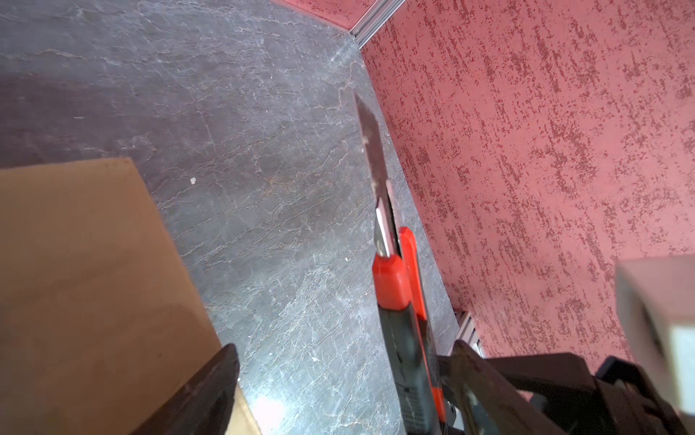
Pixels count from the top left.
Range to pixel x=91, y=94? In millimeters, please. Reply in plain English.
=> From the viewpoint of this photo, pixel x=91, y=94 is 228 millimeters away.
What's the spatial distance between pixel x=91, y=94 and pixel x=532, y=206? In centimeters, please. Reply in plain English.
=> Pixel x=91, y=94 and pixel x=532, y=206 are 67.5 centimeters apart.
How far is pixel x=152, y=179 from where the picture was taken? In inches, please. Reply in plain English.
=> Pixel x=152, y=179 is at a depth of 9.6 inches.
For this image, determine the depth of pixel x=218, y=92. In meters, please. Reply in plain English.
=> Looking through the camera, pixel x=218, y=92 is about 0.315 meters away.
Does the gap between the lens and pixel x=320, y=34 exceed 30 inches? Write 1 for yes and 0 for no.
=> 0
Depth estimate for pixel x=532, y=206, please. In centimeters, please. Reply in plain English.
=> From the viewpoint of this photo, pixel x=532, y=206 is 49.3 centimeters away.
